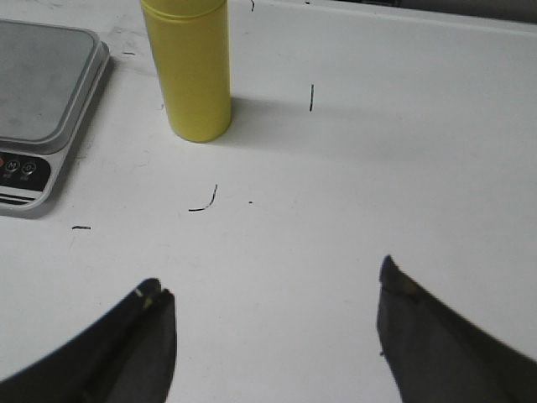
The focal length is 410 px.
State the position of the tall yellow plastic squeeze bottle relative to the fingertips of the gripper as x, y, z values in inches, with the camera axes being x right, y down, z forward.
(-2.3, -5.8, 7.1)
